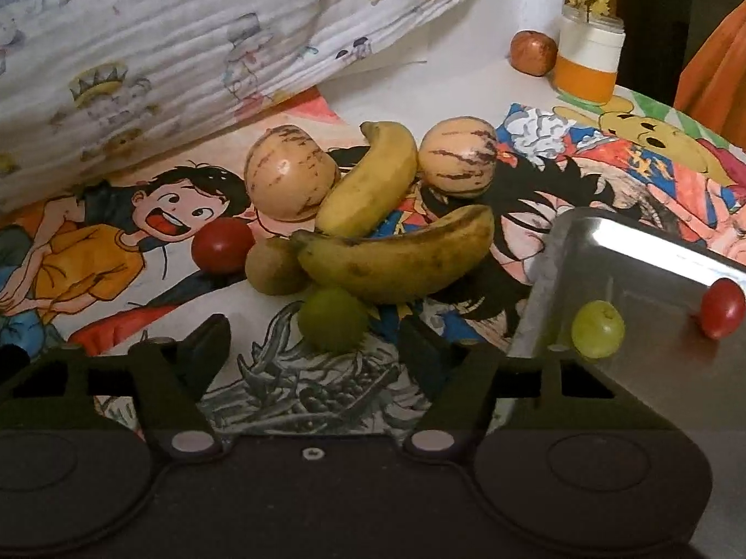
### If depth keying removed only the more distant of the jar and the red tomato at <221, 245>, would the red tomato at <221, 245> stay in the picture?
Yes.

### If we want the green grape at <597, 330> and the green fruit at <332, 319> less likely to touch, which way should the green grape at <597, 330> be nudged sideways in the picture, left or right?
Right.

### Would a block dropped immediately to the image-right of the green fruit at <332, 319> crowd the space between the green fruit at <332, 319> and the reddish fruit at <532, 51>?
Yes.

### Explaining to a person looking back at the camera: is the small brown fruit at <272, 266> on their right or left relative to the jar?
Right.

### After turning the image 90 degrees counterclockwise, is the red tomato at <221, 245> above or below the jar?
Below.

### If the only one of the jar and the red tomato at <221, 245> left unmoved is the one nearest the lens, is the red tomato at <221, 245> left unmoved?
Yes.

